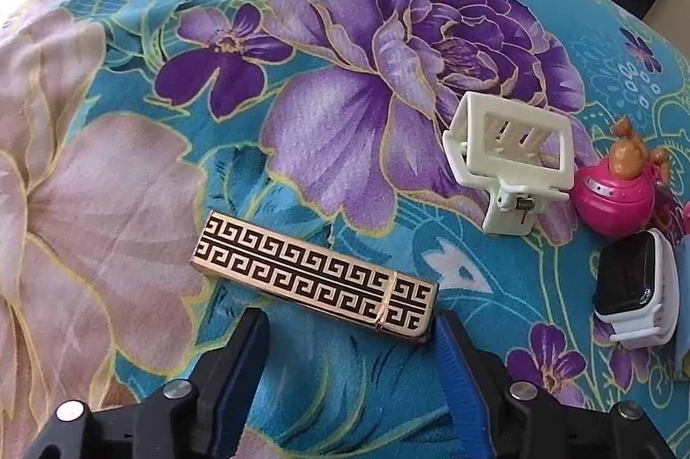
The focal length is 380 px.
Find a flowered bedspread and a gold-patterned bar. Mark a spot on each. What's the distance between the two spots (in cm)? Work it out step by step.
Flowered bedspread: pixel (269, 55), depth ≈ 16.9 cm
Gold-patterned bar: pixel (345, 287), depth ≈ 12.3 cm
Offset across the image ≈ 10.7 cm
Depth offset = 16.9 − 12.3 = 4.6 cm
Total distance = √(offset across the image² + depth offset²) = √(10.7² + 4.6²) = 11.6 cm
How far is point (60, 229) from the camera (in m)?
0.122
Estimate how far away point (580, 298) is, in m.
0.139
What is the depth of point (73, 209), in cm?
12.6
